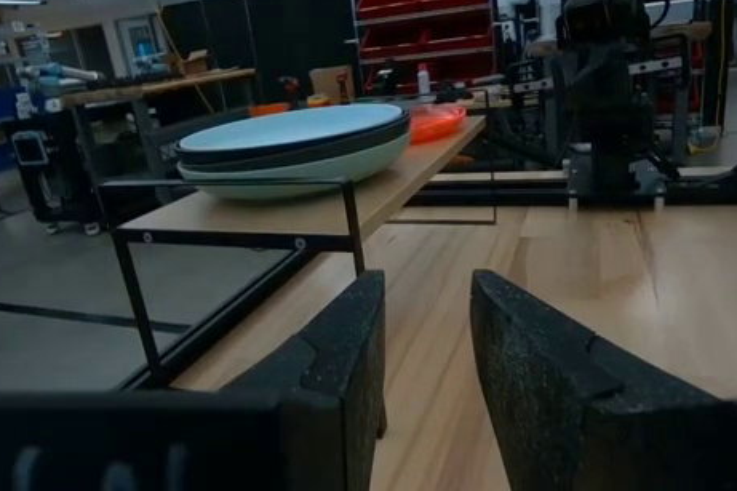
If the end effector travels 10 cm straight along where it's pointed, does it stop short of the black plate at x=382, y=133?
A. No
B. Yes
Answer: B
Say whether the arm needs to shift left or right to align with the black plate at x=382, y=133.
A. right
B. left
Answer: B
